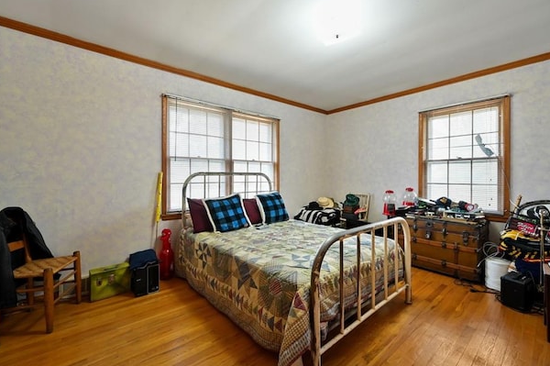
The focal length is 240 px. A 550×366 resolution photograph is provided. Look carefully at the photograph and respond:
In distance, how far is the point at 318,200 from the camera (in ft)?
15.2

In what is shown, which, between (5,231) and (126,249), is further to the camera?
(126,249)

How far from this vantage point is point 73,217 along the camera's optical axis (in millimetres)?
2427

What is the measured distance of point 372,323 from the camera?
6.59 feet

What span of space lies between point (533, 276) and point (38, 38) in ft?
16.8

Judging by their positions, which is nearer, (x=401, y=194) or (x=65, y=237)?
(x=65, y=237)

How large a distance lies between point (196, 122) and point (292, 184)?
1.96m

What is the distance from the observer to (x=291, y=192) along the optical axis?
14.3ft

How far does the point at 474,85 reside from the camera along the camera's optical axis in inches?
124

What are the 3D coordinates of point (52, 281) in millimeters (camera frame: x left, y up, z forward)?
(1716, -755, 1867)

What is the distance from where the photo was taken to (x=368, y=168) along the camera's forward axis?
427 centimetres

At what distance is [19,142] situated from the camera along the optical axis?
2160 millimetres

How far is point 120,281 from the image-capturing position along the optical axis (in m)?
2.51

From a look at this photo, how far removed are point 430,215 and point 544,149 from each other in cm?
133

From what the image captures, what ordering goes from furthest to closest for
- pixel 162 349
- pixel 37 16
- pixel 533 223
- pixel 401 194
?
pixel 401 194
pixel 533 223
pixel 37 16
pixel 162 349

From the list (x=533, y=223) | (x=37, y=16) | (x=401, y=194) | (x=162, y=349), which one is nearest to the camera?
(x=162, y=349)

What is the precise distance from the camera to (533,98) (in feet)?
9.11

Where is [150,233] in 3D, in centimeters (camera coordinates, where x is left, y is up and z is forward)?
(148, -60, 289)

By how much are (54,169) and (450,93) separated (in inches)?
189

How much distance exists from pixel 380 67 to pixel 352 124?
1547mm

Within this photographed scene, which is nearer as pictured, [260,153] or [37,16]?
[37,16]

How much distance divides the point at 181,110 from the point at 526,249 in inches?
159

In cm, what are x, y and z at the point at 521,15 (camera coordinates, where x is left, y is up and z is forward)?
(-205, 140, 203)
